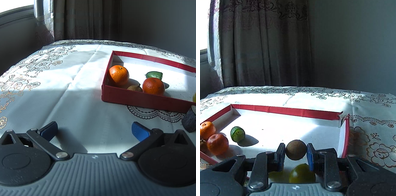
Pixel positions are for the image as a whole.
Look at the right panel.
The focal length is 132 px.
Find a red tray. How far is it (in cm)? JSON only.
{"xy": [286, 110], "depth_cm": 30.9}
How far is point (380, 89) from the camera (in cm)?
90.2
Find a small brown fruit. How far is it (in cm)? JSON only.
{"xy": [201, 145], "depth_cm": 20.6}
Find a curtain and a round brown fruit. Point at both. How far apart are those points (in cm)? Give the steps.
Curtain: at (265, 41), depth ≈ 80.9 cm
Round brown fruit: at (296, 149), depth ≈ 12.2 cm
Offset in the image plane ≈ 58.9 cm
Depth offset = 80.9 - 12.2 = 68.7 cm
Total distance = √(offset in the image plane² + depth offset²) = √(58.9² + 68.7²) = 90.5 cm
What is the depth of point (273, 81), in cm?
97.1
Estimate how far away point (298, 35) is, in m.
1.054
